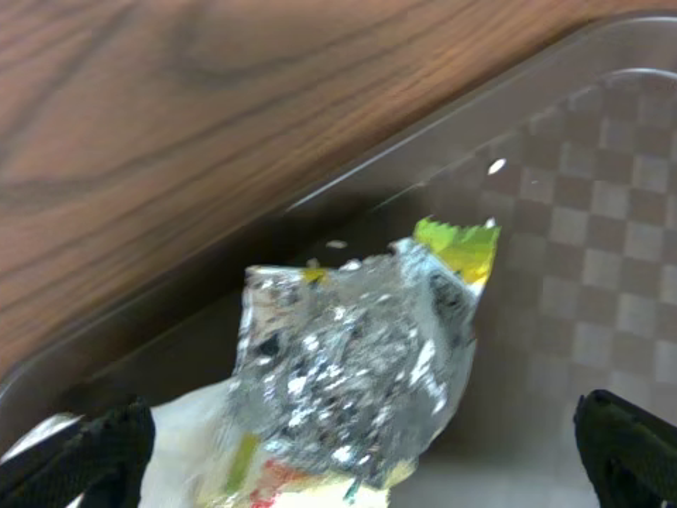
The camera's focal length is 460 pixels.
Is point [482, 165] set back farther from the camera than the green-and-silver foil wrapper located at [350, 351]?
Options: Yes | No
Yes
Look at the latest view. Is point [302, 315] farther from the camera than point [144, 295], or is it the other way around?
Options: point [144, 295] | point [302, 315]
point [144, 295]
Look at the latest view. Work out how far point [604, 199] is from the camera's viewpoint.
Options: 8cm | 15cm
15cm
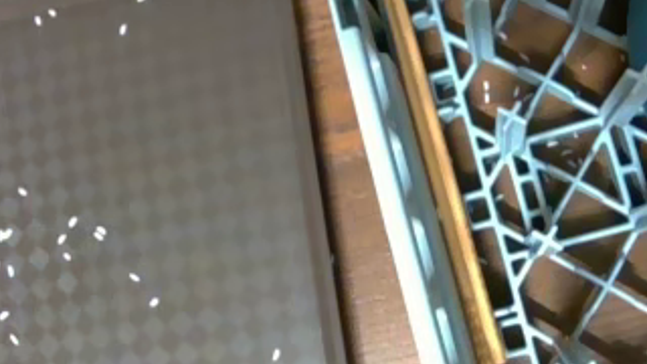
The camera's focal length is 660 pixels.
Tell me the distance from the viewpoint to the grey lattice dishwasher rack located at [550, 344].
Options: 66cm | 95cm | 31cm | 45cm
31cm
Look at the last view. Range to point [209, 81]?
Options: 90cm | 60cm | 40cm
40cm
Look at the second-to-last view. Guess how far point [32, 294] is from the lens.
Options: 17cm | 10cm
17cm
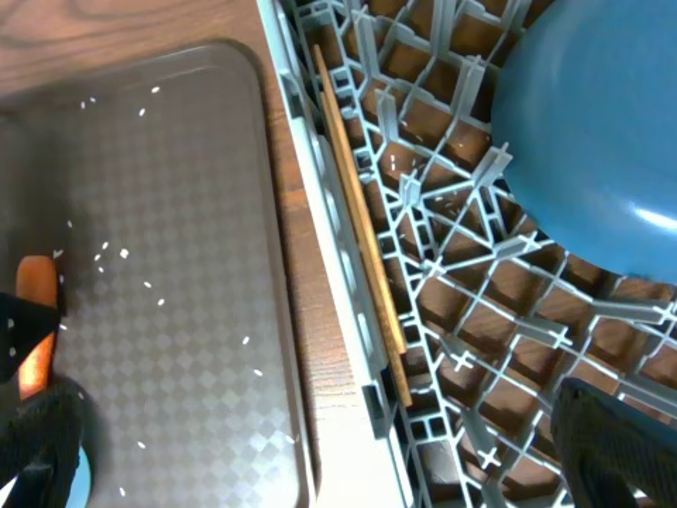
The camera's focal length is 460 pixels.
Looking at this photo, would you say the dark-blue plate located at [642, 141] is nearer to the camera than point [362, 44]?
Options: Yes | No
Yes
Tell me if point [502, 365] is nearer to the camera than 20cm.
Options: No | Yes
No
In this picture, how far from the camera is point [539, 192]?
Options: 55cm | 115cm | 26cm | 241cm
26cm
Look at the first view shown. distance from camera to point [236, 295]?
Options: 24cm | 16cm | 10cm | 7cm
16cm
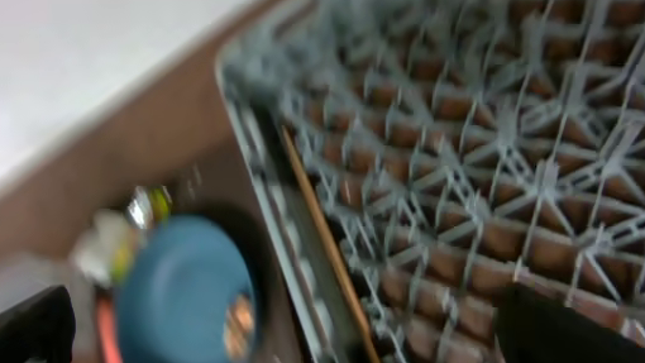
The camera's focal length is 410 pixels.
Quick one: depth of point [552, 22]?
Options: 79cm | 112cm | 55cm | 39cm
39cm
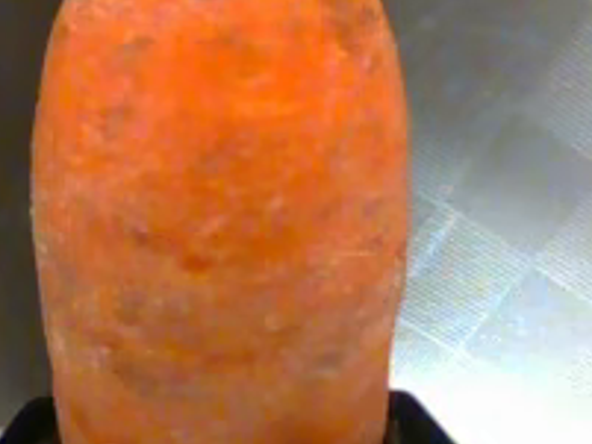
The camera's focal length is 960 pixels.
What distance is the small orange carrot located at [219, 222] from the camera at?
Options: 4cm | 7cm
7cm
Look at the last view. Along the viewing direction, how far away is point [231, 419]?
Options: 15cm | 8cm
8cm
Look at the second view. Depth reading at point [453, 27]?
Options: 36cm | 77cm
36cm
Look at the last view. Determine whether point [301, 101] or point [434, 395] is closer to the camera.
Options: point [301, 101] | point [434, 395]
point [301, 101]
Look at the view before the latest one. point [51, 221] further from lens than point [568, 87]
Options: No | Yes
Yes
